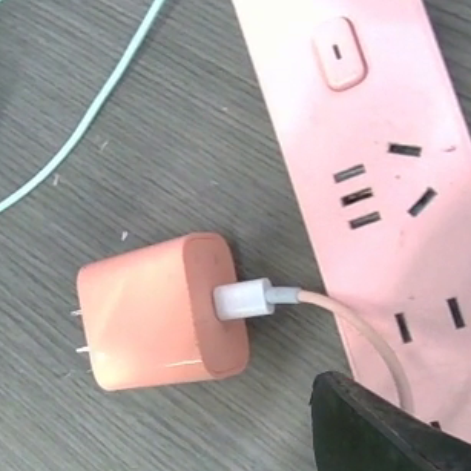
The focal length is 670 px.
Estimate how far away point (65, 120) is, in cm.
23.8
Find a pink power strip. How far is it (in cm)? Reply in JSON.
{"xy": [408, 198], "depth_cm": 16.3}
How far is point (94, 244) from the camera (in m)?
0.236
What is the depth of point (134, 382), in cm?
20.1
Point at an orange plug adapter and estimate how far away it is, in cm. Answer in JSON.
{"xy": [163, 312], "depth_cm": 18.9}
